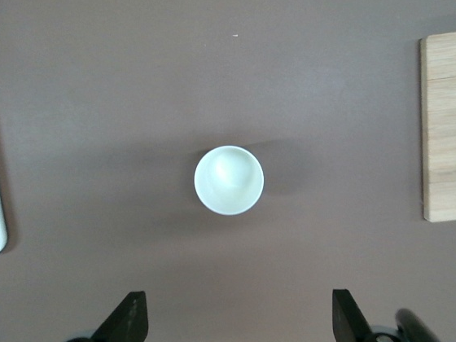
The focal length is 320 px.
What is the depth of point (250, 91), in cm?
40.2
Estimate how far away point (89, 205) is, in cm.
43.3
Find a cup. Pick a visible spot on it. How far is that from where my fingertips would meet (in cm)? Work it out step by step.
Where the fingertips would meet: at (239, 295), depth: about 16.4 cm
Cup: at (235, 166), depth: about 36.3 cm
Forward = object depth - fingertip depth = 36.3 - 16.4 = 19.9 cm
Right of the fingertips: about -1.7 cm
Down from the fingertips: about -7.6 cm
Total distance = sqrt(forward^2 + right^2 + down^2) = sqrt(19.9^2 + (-1.7)^2 + (-7.6)^2) = 21.4 cm
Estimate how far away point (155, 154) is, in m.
0.419
